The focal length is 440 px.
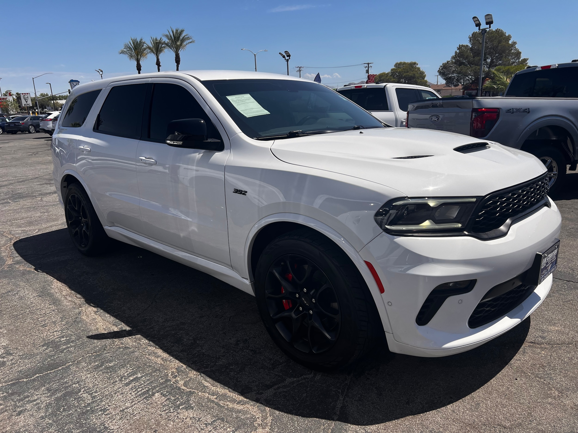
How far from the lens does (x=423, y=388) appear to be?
8.19 feet

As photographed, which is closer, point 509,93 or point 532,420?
point 532,420

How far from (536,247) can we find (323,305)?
1194 millimetres

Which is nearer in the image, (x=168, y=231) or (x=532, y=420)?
(x=532, y=420)

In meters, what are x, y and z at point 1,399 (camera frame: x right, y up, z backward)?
(-1.66, -1.06, -2.53)

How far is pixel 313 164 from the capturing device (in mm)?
2490

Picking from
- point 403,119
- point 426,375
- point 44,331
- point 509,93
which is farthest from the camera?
point 403,119

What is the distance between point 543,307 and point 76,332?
138 inches

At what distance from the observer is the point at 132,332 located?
3221mm

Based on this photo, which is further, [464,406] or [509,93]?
[509,93]

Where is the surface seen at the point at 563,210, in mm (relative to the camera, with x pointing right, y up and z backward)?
(3699, 81, -5918)

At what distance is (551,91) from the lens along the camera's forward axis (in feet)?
24.2

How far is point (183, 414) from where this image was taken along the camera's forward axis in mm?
2352

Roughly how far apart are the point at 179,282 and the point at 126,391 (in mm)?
1597

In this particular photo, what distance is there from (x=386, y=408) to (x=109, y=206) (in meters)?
3.06

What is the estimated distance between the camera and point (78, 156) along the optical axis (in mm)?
4453

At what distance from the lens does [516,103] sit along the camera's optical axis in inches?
245

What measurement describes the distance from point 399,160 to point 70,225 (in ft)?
13.1

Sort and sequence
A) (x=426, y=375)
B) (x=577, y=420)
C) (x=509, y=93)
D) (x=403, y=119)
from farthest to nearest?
(x=403, y=119)
(x=509, y=93)
(x=426, y=375)
(x=577, y=420)

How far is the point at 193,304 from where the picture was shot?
3666 millimetres

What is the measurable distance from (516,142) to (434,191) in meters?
4.95

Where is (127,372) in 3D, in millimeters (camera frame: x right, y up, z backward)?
(-1005, -970, -2727)

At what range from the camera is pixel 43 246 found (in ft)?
17.2
